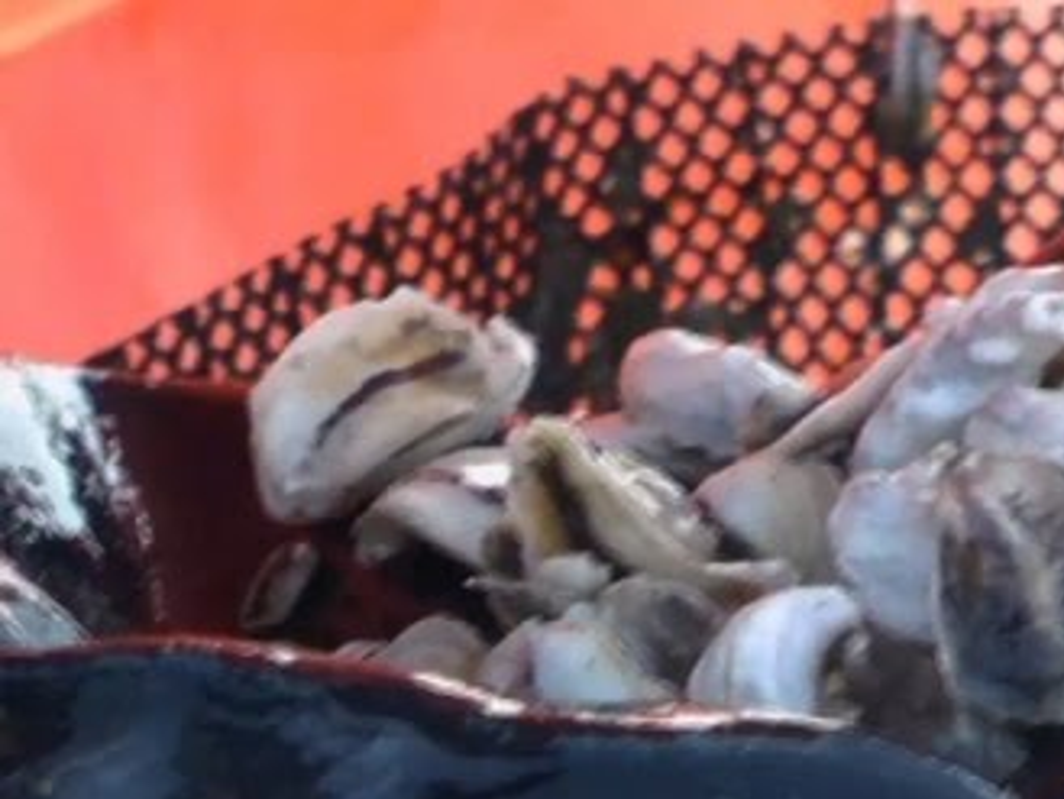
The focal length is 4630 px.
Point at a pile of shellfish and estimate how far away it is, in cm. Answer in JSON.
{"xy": [813, 493], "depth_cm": 62.0}
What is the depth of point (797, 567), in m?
0.61
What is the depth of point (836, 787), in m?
0.52
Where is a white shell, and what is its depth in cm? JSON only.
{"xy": [380, 399], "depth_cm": 66.5}
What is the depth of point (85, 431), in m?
0.70
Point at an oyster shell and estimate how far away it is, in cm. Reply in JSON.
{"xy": [619, 515], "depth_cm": 62.0}
